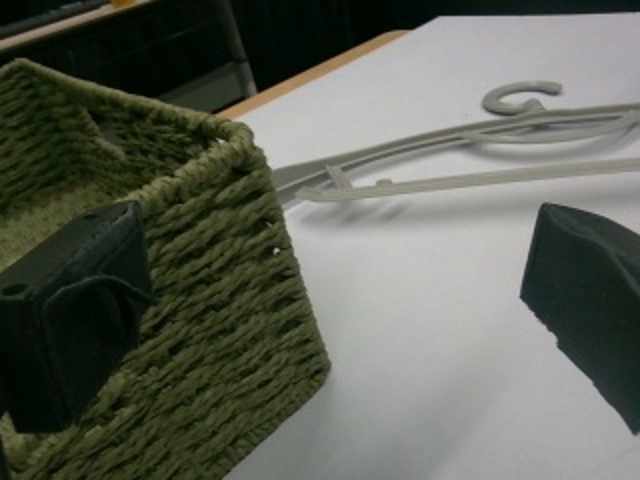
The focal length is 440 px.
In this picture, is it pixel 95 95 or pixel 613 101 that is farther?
pixel 613 101

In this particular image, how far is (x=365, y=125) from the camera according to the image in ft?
1.346

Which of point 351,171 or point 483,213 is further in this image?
point 351,171

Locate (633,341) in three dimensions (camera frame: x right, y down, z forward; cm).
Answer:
(5.0, 1.6, 7.1)

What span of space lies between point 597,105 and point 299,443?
13.80 inches

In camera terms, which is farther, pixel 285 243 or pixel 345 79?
pixel 345 79

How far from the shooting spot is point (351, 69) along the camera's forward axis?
21.83 inches

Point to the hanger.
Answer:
[535,135]

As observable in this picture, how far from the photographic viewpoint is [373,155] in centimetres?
35.5

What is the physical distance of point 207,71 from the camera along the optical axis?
1.782 m

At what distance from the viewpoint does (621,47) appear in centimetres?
43.8

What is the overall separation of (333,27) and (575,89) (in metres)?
2.291

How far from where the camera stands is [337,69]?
56.7 cm

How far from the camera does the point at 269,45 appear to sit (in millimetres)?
2217

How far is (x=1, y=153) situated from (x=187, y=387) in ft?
1.193

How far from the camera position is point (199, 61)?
175.0cm

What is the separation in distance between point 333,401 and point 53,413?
13.9 cm

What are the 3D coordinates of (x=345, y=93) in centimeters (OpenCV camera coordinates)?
(2.8, -16.7, 49.3)
